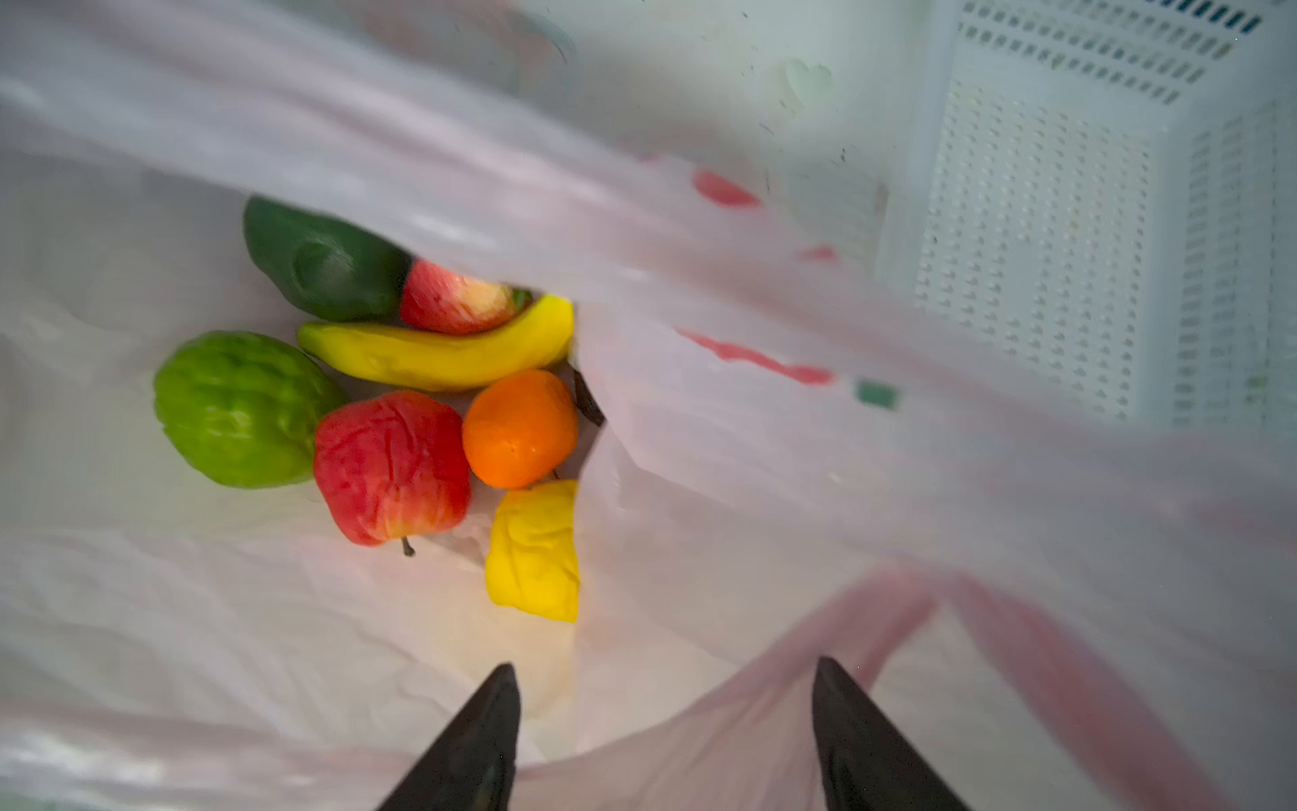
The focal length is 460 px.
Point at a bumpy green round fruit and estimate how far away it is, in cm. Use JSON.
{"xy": [245, 398], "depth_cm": 19.7}
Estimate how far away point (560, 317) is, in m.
0.231
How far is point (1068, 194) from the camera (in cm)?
31.8
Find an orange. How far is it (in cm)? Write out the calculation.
Position in the image: (520, 420)
Edge pixels: (467, 456), (572, 403)
Apparent size = √((572 - 467)² + (456 - 403)²) = 118 px
Physical size ≈ 5.4 cm
Distance from the camera = focal length × physical size / apparent size = 460 × 5.4 / 118 = 21.1 cm
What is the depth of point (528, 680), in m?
0.256
